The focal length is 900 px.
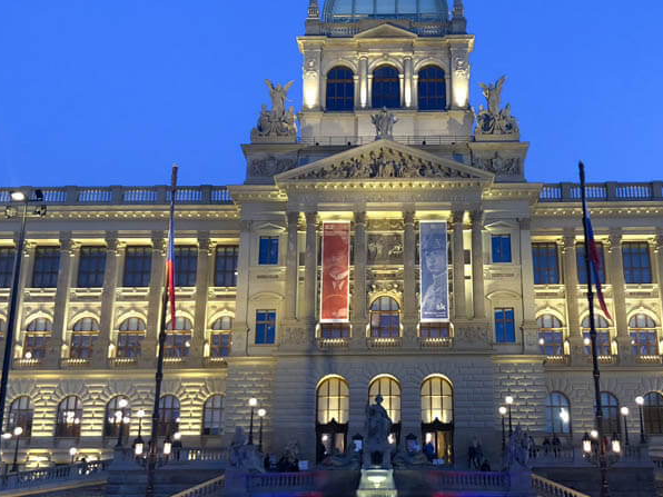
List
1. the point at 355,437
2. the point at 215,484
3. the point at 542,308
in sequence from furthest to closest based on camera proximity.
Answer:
the point at 542,308
the point at 355,437
the point at 215,484

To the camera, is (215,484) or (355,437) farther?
(355,437)

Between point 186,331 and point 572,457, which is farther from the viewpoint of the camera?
point 186,331

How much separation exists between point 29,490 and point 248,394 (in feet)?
52.9

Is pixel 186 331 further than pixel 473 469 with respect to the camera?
Yes

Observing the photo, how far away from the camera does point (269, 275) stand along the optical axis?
2399 inches

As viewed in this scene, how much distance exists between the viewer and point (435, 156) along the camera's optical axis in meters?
60.1

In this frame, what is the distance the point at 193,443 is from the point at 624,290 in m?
32.1

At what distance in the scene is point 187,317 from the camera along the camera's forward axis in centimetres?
6468

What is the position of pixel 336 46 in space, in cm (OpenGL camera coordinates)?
(41, 1576, -7011)

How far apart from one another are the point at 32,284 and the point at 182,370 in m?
13.5

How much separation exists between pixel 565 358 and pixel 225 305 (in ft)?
80.0

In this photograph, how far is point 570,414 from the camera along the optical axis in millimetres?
60488

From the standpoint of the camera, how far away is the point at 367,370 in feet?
184

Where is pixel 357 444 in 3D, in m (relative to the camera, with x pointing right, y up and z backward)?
(1.52, -11.40, -51.90)

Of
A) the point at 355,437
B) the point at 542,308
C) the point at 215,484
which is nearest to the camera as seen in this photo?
the point at 215,484

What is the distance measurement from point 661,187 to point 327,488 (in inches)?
1493

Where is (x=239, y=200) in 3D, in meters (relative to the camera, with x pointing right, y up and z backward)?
(-6.36, 3.32, -62.63)

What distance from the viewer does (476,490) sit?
3999cm

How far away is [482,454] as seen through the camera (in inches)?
2074

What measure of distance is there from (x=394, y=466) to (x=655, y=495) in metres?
12.7

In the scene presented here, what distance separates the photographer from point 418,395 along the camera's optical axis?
55.7m

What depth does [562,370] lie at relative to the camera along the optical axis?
61091 millimetres
